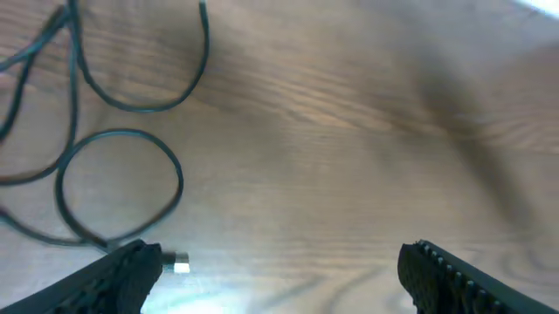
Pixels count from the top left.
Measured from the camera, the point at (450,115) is 0.464 m away.
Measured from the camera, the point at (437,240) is 0.402 m away.
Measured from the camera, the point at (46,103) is 0.247 m away.
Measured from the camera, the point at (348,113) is 0.379 m away.
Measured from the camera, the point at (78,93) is 0.258 m away.
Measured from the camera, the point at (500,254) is 0.452 m away.
